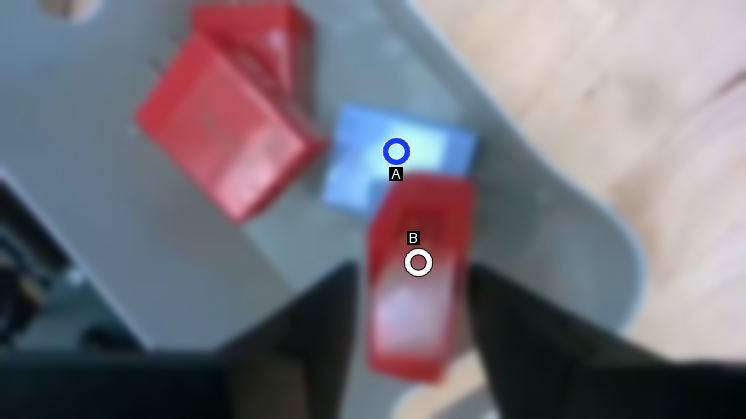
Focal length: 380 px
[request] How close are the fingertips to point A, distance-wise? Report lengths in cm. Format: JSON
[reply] {"answer_cm": 5.8}
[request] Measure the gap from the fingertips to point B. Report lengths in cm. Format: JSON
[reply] {"answer_cm": 1.3}
